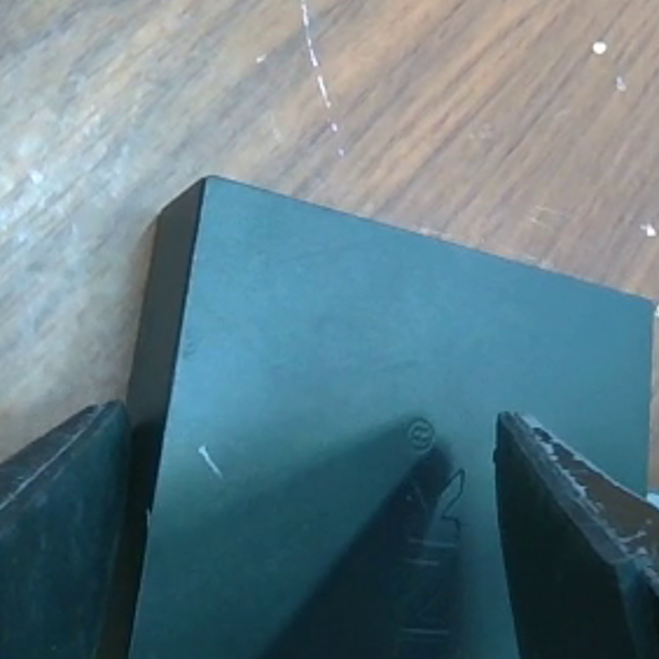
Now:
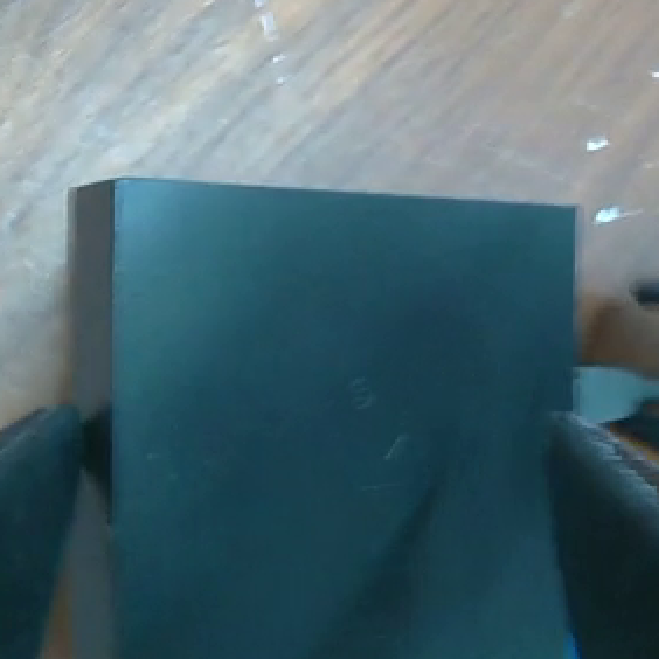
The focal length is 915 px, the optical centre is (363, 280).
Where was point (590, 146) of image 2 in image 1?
[647, 231]
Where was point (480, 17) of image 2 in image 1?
[537, 89]
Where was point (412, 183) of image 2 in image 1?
hidden
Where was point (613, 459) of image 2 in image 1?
on the gripper
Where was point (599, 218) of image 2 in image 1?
out of view
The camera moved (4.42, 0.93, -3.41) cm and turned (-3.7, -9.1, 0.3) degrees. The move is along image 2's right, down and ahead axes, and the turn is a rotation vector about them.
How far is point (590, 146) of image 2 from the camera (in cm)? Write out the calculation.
Match in image 1: (647, 231)
Lens distortion: small
With the camera's turn undone = (647, 231) rotated by (3.7, 9.1, -0.3) degrees = (818, 164)
Disparity in x = 818 - 590 = 228 px
Pixels from centre = 818 - 363 = 455 px
Depth = (focal length · move right - pixels from centre · move ahead) / disparity = (915 · 4.42 - 455 · (-3.41)) / 228 = (4044.3 - (-1551.55)) / 228 = 5595.85 / 228 = 24.5 cm
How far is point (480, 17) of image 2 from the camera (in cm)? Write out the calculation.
Match in image 1: (537, 89)
Lens distortion: small
With the camera's turn undone = (537, 89) rotated by (3.7, 9.1, -0.3) degrees = (697, 15)
Disparity in x = 697 - 480 = 217 px
Pixels from centre = 697 - 363 = 334 px
Depth = (focal length · move right - pixels from centre · move ahead) / disparity = (915 · 4.42 - 334 · (-3.41)) / 217 = (4044.3 - (-1138.94)) / 217 = 5183.24 / 217 = 23.9 cm
